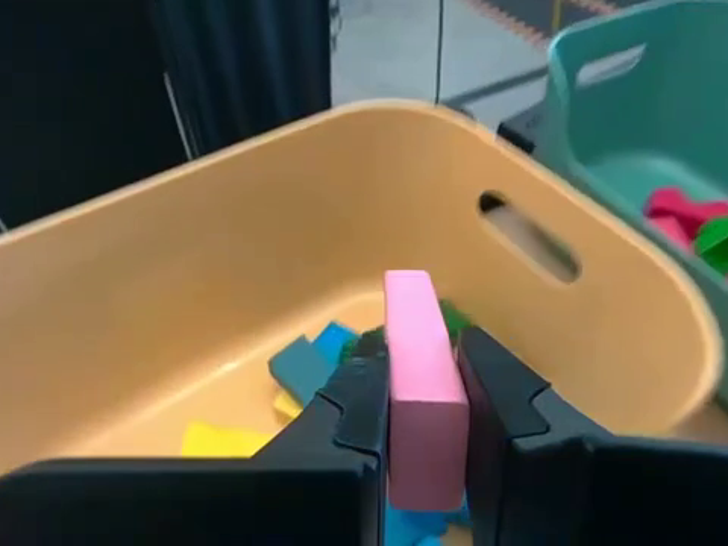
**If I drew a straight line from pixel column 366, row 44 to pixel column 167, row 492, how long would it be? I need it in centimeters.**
250.4 cm.

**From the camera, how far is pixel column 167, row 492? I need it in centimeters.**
3.6 cm.

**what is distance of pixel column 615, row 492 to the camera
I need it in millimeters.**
37 mm.

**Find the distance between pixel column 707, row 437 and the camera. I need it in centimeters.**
25.8 cm.

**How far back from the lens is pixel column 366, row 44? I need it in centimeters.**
229.5 cm.

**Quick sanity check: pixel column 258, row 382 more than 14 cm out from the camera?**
Yes.

